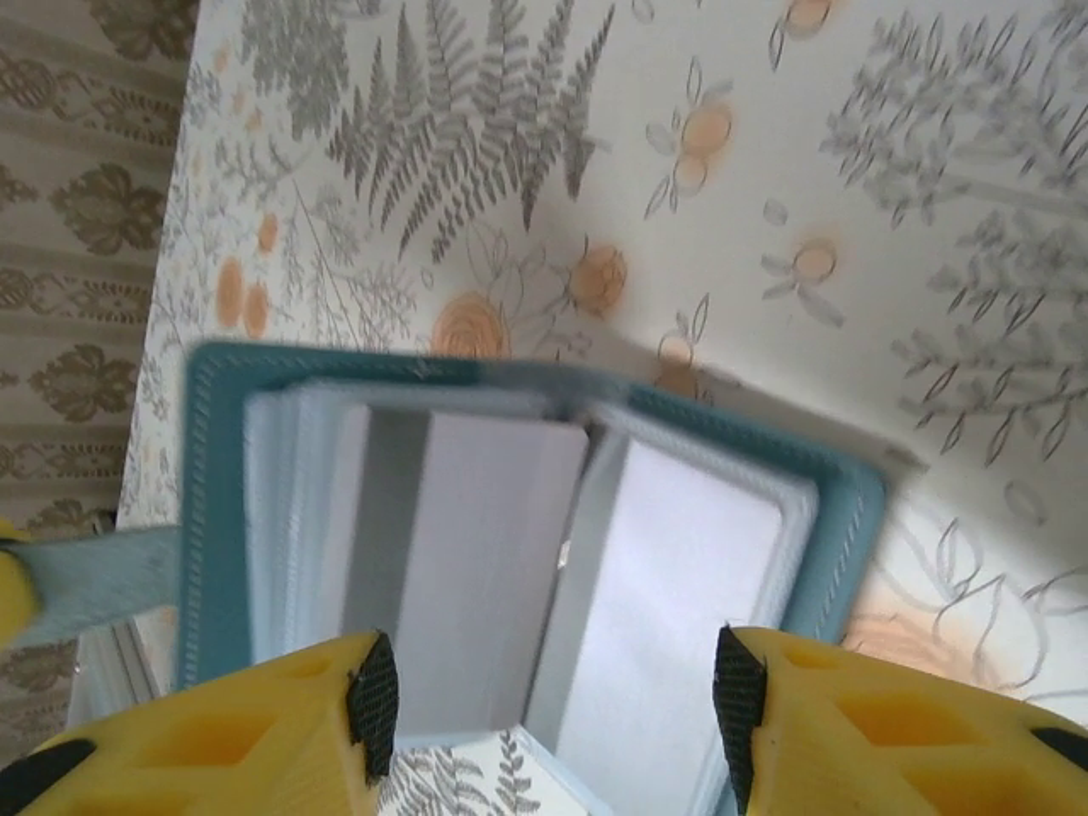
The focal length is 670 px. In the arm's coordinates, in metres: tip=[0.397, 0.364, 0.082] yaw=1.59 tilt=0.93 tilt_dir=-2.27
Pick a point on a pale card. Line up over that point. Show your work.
Pale card: at (468, 563)
Where the gripper would land: (739, 608)
Error right in the picture ~ -0.052 m
Error up in the picture ~ 0.008 m
Picture right, in the arm's axes = (cos(yaw), sin(yaw)) = (cos(1.59), sin(1.59)) = (-0.019, 1.000)
Picture up, in the arm's axes = (-sin(yaw), cos(yaw)) = (-1.000, -0.019)
Move = error right * picture right + error up * picture up = -0.052 * (-0.019, 1.000) + 0.008 * (-1.000, -0.019) = (-0.007, -0.052) m
Target = tip + move = (0.397, 0.364) + (-0.007, -0.052) = (0.390, 0.312) m
Distance to move = sqrt((-0.007)**2 + (-0.052)**2) = 0.052 m
Lined up before the move (within 0.02 m)? 0.052 >= 0.02, so no
